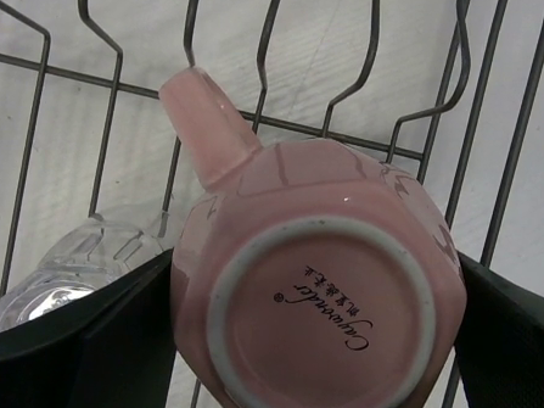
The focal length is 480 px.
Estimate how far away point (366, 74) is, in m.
0.228
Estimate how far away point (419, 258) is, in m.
0.096
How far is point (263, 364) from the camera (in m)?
0.099
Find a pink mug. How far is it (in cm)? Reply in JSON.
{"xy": [320, 311], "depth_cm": 9.8}
